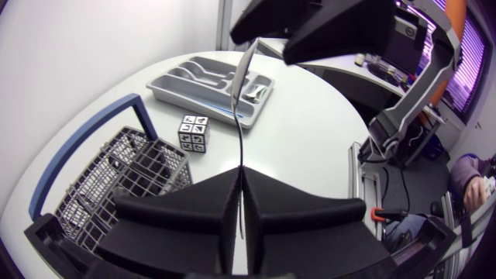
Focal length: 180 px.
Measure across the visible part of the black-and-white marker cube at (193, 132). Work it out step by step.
Actual size ~ 7.7 cm
Opposite edges: (192, 150), (195, 116)
Size in the image = sqrt((195 - 192)**2 + (150 - 116)**2) = 34 px
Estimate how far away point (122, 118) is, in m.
0.452
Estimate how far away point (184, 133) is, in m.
0.358
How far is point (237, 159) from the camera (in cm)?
39.2
